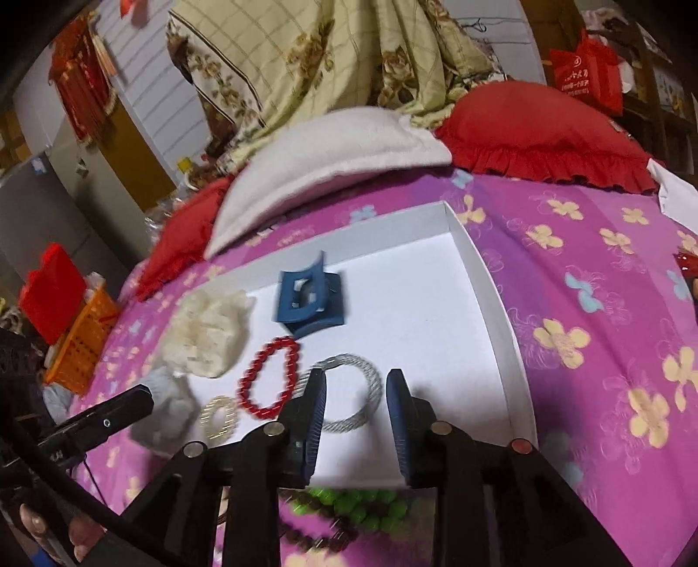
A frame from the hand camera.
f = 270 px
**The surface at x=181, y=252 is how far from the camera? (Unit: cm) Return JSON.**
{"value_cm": 47.8}

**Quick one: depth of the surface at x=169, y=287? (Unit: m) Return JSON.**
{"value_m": 0.475}

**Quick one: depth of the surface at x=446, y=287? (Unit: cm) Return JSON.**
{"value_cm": 19.6}

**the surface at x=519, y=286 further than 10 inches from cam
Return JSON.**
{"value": false}

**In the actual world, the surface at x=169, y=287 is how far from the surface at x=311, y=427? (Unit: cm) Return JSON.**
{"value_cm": 54.8}

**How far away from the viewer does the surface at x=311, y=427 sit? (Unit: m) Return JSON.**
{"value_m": 0.083}

